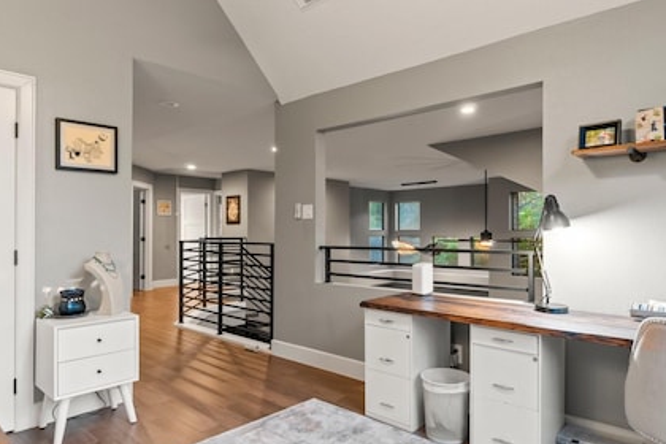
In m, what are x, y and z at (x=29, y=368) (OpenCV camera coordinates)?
(-1.87, 0.91, 2.89)

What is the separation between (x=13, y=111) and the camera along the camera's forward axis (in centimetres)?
289

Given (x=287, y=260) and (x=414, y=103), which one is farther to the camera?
(x=287, y=260)

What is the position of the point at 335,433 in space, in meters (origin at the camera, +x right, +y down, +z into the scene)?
(0.02, 1.26, 2.70)

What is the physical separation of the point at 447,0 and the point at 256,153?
5.00 metres

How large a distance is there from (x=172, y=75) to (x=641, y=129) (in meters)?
3.30

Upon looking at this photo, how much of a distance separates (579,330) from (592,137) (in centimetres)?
107

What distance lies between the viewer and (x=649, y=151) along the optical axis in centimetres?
234

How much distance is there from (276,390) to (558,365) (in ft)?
6.53

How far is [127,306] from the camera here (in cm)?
316

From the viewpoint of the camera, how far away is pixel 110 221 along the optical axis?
10.7ft

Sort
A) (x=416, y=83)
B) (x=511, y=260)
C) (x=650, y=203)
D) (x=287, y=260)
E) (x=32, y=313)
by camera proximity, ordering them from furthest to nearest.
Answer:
(x=511, y=260) → (x=287, y=260) → (x=416, y=83) → (x=32, y=313) → (x=650, y=203)

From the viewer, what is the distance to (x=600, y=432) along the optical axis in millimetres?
2497

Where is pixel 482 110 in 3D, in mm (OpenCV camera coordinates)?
(1480, -1095, 4524)

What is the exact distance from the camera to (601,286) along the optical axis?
2521 millimetres

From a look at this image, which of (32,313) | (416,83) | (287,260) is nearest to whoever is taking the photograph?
(32,313)

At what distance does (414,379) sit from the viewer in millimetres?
2742

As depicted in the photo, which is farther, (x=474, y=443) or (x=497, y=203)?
(x=497, y=203)

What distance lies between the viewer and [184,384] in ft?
11.9

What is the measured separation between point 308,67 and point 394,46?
85 cm

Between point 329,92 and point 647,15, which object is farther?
point 329,92

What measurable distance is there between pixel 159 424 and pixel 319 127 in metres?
2.65

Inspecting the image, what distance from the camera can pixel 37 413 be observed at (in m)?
2.92
